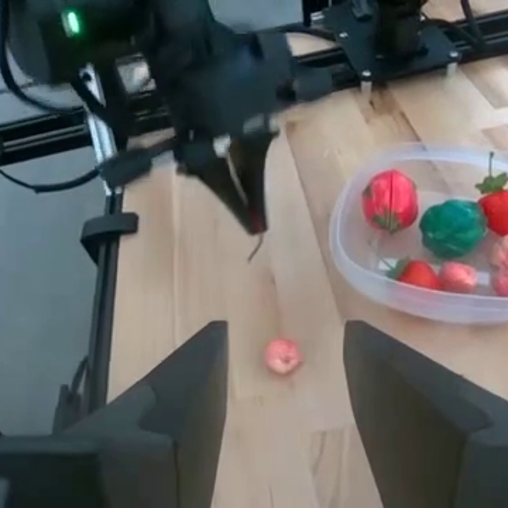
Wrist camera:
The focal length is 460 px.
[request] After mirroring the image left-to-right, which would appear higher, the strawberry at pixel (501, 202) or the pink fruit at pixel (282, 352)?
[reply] the strawberry
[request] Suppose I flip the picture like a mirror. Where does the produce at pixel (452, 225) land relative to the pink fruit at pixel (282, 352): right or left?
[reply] left
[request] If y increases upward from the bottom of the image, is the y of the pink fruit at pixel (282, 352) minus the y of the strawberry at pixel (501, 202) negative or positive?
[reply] negative
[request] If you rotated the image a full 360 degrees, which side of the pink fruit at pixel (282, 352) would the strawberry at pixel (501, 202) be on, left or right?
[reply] right
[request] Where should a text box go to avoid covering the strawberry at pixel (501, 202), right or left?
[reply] left
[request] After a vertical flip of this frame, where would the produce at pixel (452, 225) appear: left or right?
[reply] right
